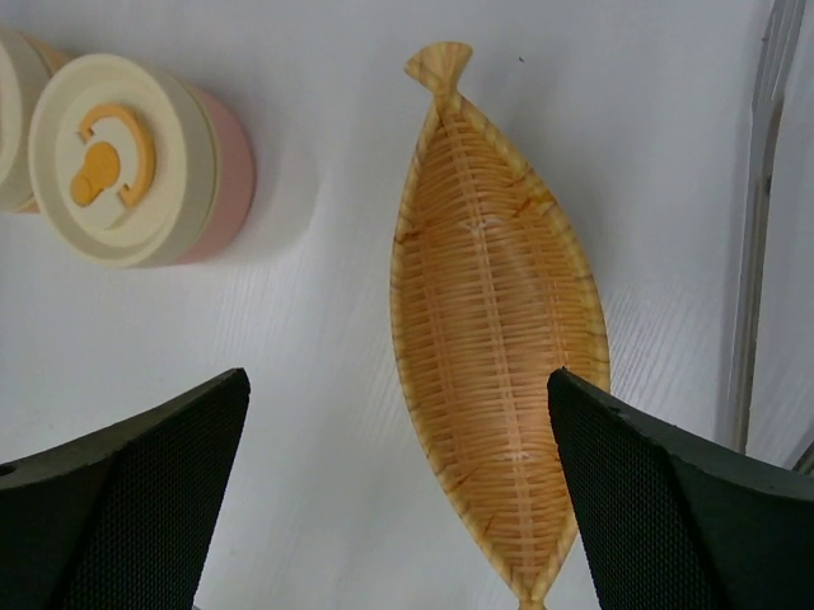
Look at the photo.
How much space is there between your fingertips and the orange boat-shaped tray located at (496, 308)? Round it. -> 5 in
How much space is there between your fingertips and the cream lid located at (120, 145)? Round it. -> 9 in
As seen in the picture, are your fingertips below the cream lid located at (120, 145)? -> yes
